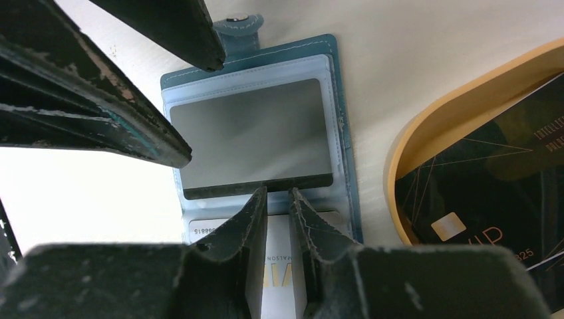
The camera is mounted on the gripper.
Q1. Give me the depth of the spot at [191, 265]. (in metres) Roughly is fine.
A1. That's 0.04 metres.

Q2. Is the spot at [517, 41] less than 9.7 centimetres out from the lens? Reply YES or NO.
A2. NO.

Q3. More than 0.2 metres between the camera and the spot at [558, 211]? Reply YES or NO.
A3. NO.

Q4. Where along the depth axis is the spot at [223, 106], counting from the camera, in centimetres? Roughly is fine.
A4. About 16 centimetres from the camera.

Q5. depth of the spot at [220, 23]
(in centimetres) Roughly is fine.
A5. Depth: 16 centimetres.

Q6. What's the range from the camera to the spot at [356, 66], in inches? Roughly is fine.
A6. About 6 inches from the camera.

